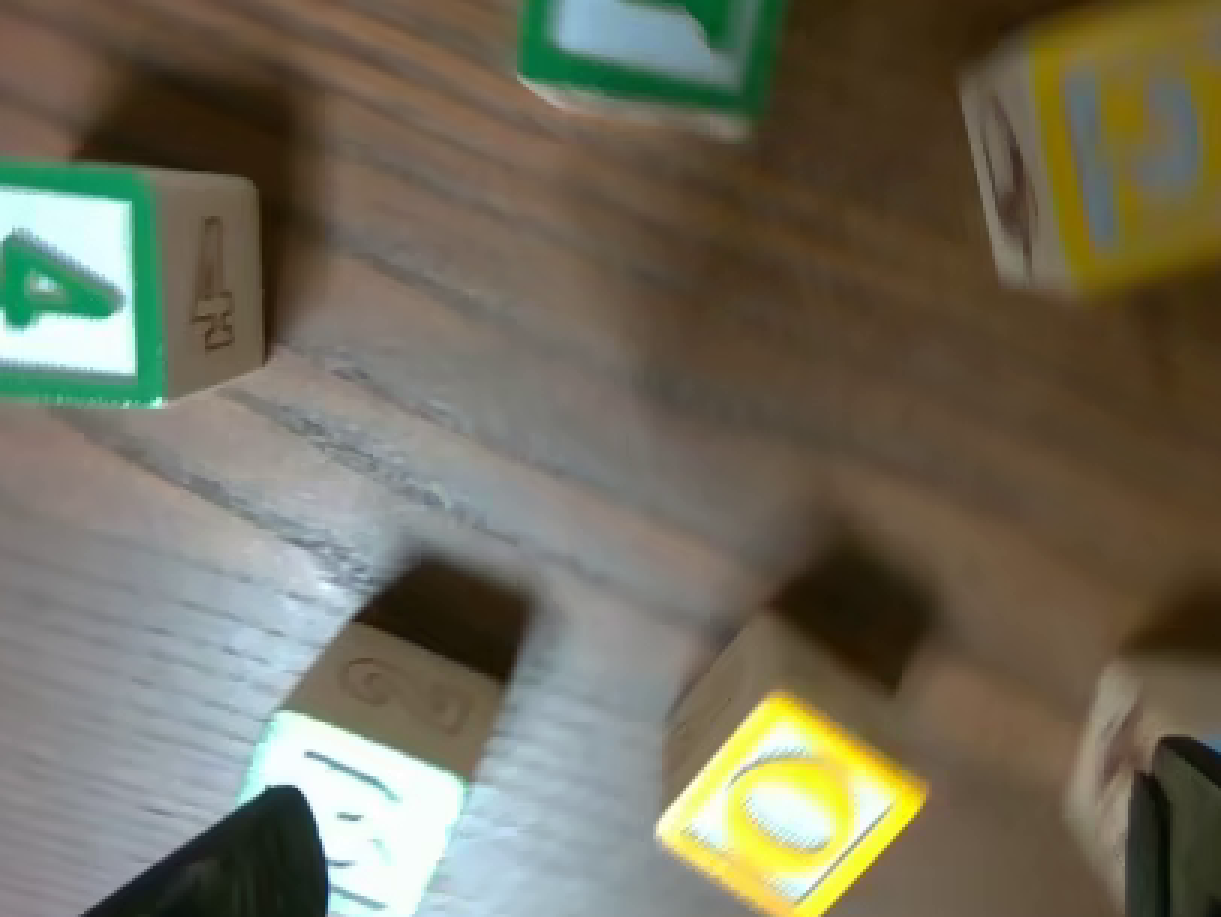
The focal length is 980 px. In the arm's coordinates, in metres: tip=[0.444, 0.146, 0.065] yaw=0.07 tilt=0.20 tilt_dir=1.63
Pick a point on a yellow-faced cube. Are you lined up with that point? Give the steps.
Yellow-faced cube: pixel (792, 804)
Going straight down, the gripper lands at: (701, 594)
Offset right in the picture ≈ 0.013 m
Offset up in the picture ≈ -0.022 m
Picture right, in the arm's axes = (cos(yaw), sin(yaw)) = (cos(0.07), sin(0.07)) = (0.998, 0.070)
Picture up, in the arm's axes = (-sin(yaw), cos(yaw)) = (-0.070, 0.998)
Move = offset right * picture right + offset up * picture up = 0.013 * (0.998, 0.070) + (-0.022) * (-0.070, 0.998) = (0.015, -0.021) m
Target = tip + move = (0.444, 0.146) + (0.015, -0.021) = (0.459, 0.125) m
Distance to move = sqrt(0.015^2 + (-0.021)^2) = 0.026 m
Lined up (within 0.02 m)? 0.026 >= 0.02, so no
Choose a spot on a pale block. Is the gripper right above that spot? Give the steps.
Pale block: pixel (91, 263)
Going straight down, the gripper lands at: (701, 594)
Offset right in the picture ≈ -0.076 m
Offset up in the picture ≈ 0.054 m
Picture right, in the arm's axes = (cos(yaw), sin(yaw)) = (cos(0.07), sin(0.07)) = (0.998, 0.070)
Picture up, in the arm's axes = (-sin(yaw), cos(yaw)) = (-0.070, 0.998)
Move = offset right * picture right + offset up * picture up = -0.076 * (0.998, 0.070) + 0.054 * (-0.070, 0.998) = (-0.080, 0.049) m
Target = tip + move = (0.444, 0.146) + (-0.080, 0.049) = (0.364, 0.195) m
Distance to move = sqrt((-0.080)^2 + 0.049^2) = 0.094 m
Lined up (within 0.02 m)? 0.094 >= 0.02, so no
